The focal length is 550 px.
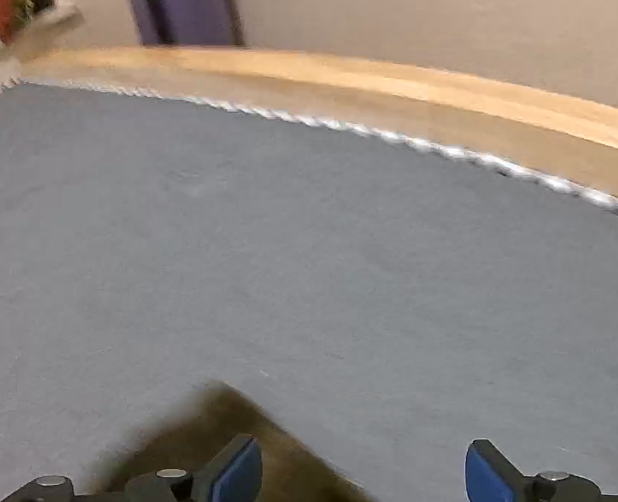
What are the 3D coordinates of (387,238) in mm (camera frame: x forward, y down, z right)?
(340, -8, 48)

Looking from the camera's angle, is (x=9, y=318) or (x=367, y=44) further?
(x=367, y=44)

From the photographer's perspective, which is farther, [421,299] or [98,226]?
[98,226]

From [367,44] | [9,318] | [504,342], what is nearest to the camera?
[504,342]

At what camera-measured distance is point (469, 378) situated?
237 millimetres

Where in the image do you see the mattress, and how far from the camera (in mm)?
(221, 237), 375 mm

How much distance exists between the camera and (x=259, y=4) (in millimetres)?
1052

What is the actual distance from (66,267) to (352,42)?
2.369 feet

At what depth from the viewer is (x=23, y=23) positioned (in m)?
1.20

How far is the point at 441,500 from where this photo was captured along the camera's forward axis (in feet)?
0.62

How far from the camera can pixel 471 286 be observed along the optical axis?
0.29m

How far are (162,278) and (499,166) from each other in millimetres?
250

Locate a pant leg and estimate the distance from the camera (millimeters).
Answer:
[289, 488], 207 millimeters

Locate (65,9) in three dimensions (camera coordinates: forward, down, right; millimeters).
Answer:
(1260, -649, -645)

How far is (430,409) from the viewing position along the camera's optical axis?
0.745ft

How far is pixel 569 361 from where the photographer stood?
0.767 feet

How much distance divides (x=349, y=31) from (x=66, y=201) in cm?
62.8

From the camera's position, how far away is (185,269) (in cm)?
35.0

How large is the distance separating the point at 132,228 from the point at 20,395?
16.7 cm
